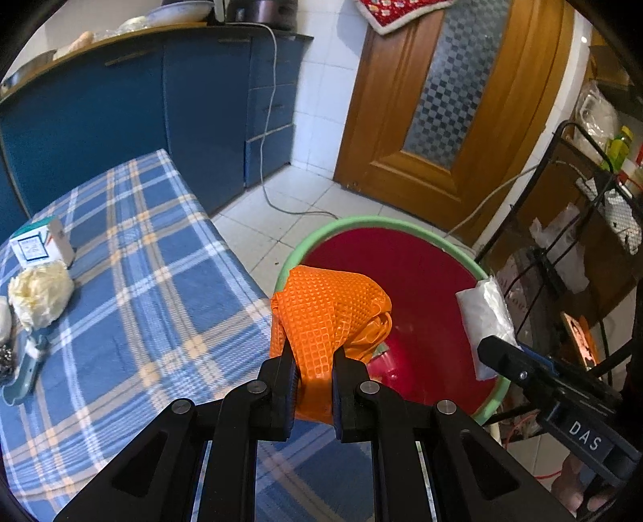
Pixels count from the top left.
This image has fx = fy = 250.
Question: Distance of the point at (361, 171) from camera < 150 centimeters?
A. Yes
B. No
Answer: A. Yes

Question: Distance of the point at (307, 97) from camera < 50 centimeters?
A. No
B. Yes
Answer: A. No

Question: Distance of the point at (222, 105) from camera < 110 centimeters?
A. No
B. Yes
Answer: B. Yes

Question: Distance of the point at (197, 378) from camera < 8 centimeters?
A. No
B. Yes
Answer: A. No

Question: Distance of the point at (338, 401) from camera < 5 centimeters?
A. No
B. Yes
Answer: A. No

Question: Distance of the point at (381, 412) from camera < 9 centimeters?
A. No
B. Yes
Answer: B. Yes

